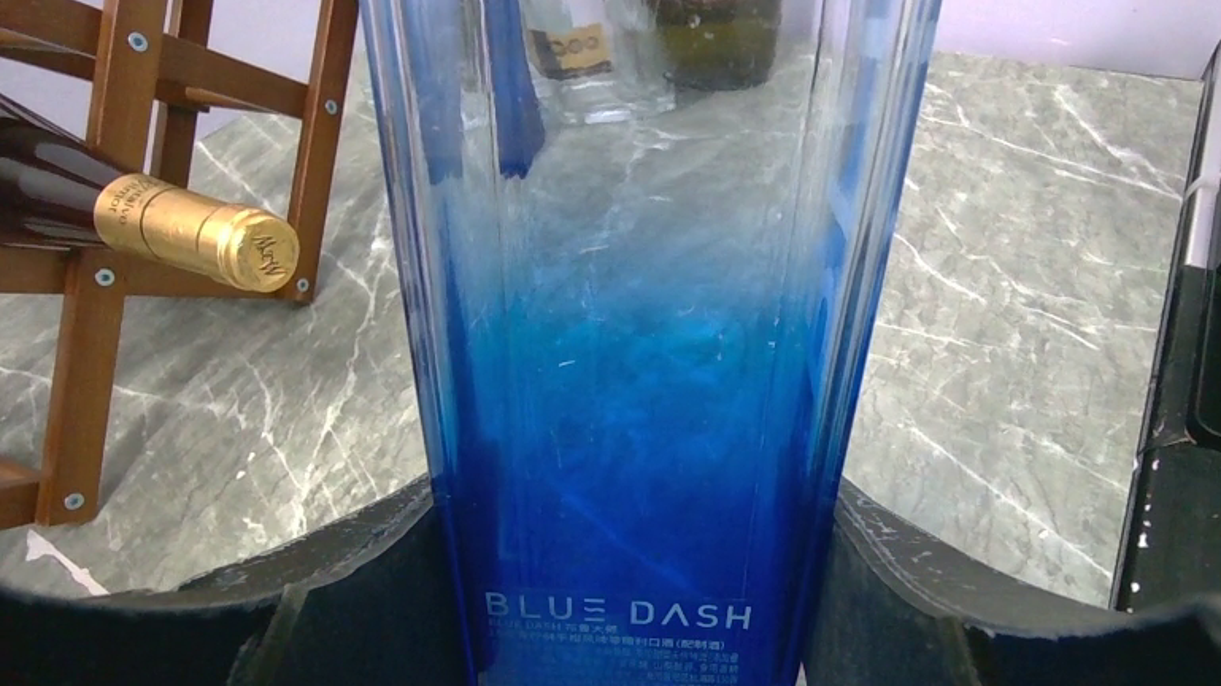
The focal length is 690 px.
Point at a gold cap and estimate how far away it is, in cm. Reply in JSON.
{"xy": [226, 240], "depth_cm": 22.7}
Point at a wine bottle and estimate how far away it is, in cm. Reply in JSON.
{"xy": [716, 26], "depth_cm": 7.5}
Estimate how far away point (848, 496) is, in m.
0.109
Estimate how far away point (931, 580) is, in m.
0.077
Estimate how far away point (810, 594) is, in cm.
11.0
